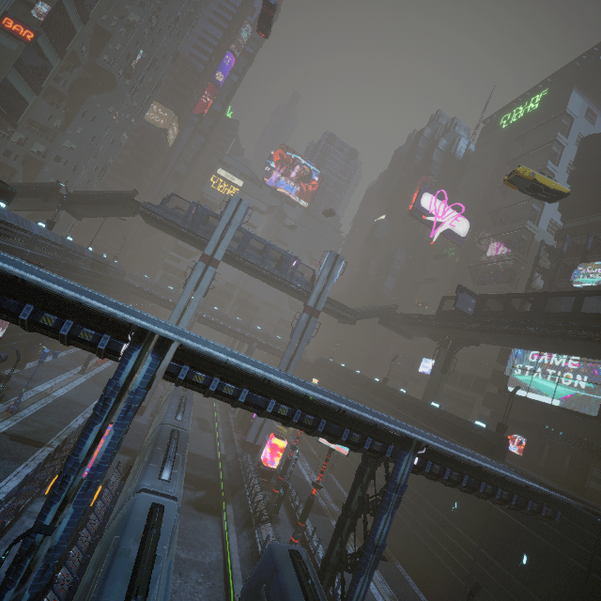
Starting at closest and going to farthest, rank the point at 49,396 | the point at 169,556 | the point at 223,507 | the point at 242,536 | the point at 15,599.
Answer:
the point at 15,599 → the point at 169,556 → the point at 242,536 → the point at 223,507 → the point at 49,396

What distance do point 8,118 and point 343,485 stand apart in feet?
204

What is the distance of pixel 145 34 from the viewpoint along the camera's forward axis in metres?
52.9

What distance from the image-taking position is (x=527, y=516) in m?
20.4

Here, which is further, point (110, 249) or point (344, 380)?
point (110, 249)

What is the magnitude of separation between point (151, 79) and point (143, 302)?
163 feet

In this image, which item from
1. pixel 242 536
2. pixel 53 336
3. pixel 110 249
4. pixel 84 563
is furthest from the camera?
pixel 110 249

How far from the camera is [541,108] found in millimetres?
59500

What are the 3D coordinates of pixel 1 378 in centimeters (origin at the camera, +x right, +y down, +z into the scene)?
(-2420, 634, 2431)

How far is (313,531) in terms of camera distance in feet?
79.4

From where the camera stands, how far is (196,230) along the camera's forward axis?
3578 centimetres

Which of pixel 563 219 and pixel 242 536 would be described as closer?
pixel 242 536

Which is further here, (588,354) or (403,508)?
(403,508)

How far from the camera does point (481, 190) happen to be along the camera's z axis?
212 ft

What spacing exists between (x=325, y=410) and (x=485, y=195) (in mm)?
66967

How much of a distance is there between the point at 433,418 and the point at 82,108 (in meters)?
70.7

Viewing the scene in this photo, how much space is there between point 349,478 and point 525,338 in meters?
26.1

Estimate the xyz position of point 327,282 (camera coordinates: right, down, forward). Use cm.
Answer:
(353, -242, 3969)

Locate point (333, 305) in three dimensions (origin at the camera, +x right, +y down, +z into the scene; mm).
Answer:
(4566, 707, 41156)

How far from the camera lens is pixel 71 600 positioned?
1308 centimetres

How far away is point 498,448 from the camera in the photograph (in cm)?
2533

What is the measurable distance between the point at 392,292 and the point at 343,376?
112 feet

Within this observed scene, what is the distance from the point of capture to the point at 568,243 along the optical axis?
36844mm
